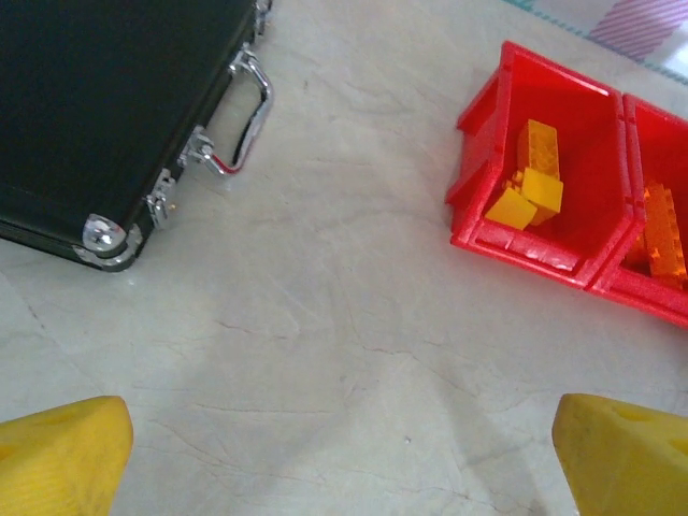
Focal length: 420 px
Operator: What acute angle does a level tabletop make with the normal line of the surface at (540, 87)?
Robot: 3 deg
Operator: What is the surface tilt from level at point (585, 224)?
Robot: 89 deg
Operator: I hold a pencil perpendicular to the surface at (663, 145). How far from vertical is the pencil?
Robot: 87 deg
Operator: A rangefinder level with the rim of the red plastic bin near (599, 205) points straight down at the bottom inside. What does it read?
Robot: 7.5 cm
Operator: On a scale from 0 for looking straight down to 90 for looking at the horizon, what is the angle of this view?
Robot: 28 deg
